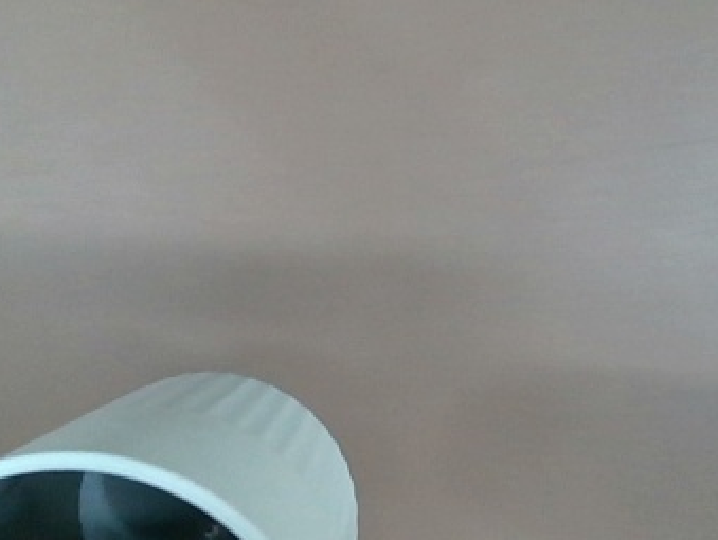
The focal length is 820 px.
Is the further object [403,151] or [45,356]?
[45,356]

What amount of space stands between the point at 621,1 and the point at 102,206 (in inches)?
9.45

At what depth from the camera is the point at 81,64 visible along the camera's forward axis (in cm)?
37.5

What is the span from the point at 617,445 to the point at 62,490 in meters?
0.23

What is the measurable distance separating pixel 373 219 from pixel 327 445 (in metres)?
0.15

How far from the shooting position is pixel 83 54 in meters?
0.37

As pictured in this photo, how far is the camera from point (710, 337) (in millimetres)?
330

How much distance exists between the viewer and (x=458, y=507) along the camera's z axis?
1.158 ft

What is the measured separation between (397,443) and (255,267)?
0.326 ft

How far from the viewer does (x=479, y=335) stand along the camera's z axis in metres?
0.35

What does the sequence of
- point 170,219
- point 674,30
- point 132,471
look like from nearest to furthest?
point 132,471 → point 674,30 → point 170,219

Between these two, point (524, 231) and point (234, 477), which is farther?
point (524, 231)

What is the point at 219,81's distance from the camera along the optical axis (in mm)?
364

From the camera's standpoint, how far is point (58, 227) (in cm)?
38.1

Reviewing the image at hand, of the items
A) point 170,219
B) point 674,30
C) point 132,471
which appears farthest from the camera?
point 170,219

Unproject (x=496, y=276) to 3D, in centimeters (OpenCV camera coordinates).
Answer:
(5.8, 0.3, 34.5)

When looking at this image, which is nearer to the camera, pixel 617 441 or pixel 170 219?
pixel 617 441

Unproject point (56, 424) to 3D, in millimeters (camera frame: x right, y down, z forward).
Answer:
(-142, 73, 386)

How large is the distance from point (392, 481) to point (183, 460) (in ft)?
0.75

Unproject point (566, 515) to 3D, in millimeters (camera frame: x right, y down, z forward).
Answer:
(89, 106, 345)

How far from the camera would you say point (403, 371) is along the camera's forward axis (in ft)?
1.16

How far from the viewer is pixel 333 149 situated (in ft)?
1.17

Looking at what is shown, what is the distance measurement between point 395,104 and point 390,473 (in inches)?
6.28
